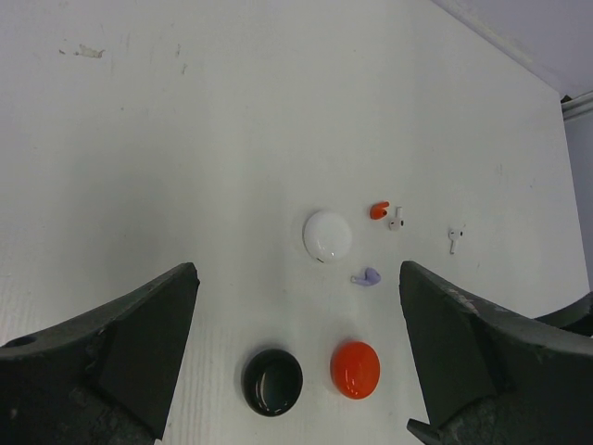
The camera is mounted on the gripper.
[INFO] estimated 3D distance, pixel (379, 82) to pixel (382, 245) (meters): 0.196
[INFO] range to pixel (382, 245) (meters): 0.386
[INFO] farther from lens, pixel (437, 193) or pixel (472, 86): pixel (472, 86)
